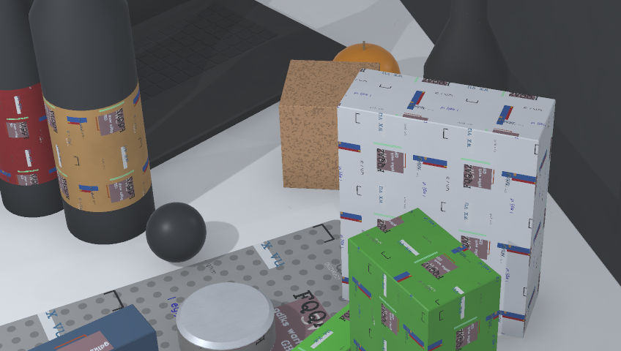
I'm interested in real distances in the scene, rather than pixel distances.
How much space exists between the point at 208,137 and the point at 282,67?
0.146 meters

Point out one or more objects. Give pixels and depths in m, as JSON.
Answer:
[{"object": "box", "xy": [450, 172], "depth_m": 1.071}]

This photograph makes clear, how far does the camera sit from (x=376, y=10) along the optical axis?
5.332 ft

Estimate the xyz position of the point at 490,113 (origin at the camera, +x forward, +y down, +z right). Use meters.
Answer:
(1.056, -0.049, 0.144)

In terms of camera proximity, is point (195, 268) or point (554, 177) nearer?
point (195, 268)

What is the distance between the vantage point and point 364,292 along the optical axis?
1.022 meters

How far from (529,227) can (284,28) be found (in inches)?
22.90

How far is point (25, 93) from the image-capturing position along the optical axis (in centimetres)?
123.0

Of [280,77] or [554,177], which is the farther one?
[554,177]

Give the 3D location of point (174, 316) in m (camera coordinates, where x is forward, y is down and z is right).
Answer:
(1.187, 0.127, -0.122)

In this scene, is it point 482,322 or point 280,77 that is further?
point 280,77

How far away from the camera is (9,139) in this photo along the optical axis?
49.52 inches

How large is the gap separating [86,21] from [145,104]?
31.9cm

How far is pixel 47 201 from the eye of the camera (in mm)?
1305

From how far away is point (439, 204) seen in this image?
3.590 feet

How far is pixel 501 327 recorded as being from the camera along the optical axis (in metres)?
1.149

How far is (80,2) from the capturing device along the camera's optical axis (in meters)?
1.134

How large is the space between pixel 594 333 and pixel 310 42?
551mm
